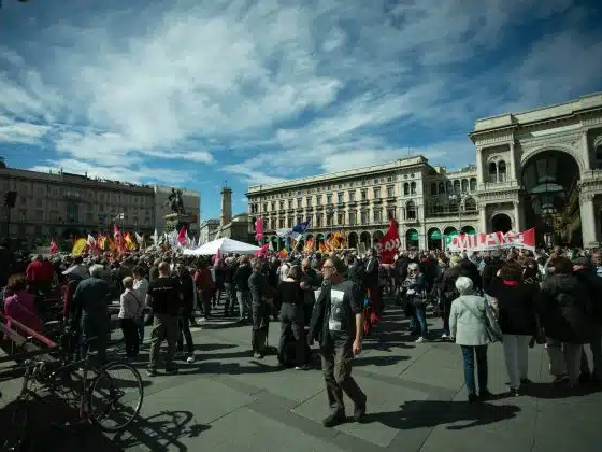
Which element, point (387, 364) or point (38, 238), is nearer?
point (387, 364)

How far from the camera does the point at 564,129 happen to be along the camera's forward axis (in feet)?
131

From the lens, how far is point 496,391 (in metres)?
4.88

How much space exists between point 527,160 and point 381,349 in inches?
1812

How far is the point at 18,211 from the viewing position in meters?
62.6

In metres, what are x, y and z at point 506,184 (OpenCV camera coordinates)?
(27.08, -5.44, 42.64)

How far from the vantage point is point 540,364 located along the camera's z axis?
6.03m

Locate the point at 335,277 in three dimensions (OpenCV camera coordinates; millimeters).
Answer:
(474, 698, 4364)

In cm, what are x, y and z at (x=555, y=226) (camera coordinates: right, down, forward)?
(4600, 11, 5885)

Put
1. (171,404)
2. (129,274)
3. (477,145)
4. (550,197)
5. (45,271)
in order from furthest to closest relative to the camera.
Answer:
1. (477,145)
2. (550,197)
3. (45,271)
4. (129,274)
5. (171,404)

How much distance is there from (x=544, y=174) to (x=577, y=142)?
24.2 feet

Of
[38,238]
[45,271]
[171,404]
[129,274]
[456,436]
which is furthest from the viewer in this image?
[38,238]

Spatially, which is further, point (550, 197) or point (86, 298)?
point (550, 197)

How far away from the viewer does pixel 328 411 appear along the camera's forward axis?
4303mm

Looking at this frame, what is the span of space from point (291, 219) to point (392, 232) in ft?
196

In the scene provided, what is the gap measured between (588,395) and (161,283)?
696 centimetres

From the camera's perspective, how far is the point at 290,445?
11.7ft

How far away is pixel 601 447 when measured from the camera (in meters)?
3.43

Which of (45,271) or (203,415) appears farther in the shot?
(45,271)

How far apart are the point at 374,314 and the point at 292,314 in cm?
311

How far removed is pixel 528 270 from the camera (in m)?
7.41

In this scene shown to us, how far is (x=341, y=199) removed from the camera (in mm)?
67350

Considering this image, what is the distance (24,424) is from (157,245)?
81.1 feet
